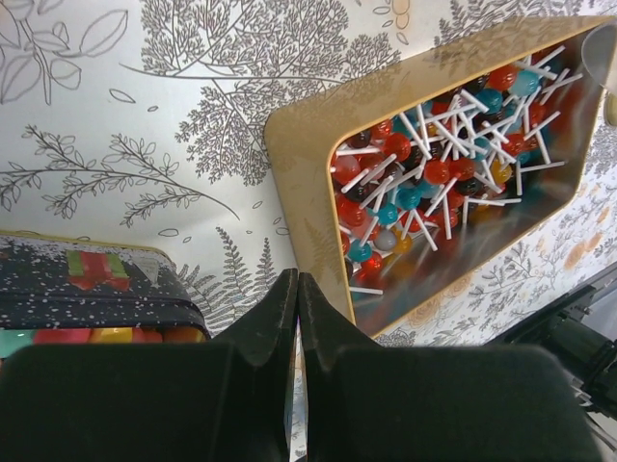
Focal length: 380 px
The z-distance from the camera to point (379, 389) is 0.031 metres.
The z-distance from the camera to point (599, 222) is 0.439 metres.
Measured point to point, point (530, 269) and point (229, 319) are 0.338 metres apart.
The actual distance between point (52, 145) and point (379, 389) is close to 0.145 metres.
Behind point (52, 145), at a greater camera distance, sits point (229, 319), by 0.077 metres.
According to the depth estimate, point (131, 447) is 0.028 metres from the camera.
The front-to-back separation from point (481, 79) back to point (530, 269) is 0.194 metres.
